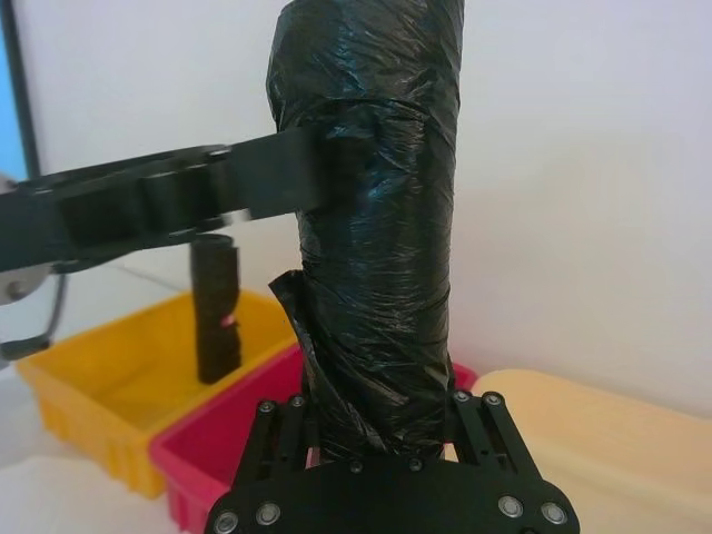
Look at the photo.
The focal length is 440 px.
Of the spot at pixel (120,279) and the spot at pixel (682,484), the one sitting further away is the spot at pixel (120,279).
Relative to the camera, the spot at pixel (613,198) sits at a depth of 0.32 m.
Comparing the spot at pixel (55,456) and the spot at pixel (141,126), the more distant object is the spot at pixel (141,126).
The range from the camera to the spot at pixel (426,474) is 0.11 m.
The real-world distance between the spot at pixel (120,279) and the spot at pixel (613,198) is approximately 0.69 m.
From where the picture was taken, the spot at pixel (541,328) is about 0.38 m away.
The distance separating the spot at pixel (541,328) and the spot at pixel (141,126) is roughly 0.56 m.
